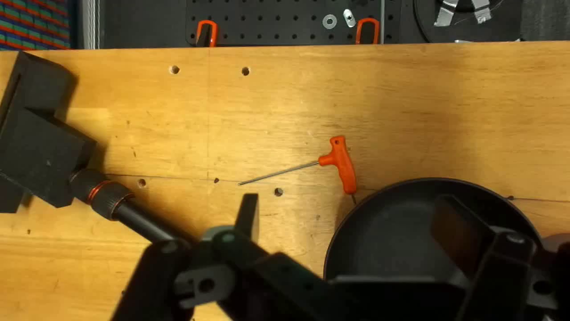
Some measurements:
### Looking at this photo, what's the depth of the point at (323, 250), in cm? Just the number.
34.2

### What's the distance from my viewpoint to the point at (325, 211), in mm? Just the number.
339

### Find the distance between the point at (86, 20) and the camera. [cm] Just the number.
121.7

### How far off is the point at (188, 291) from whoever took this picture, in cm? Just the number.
10.9

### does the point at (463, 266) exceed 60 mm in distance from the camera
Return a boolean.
true

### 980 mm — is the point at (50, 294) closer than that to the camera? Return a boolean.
true

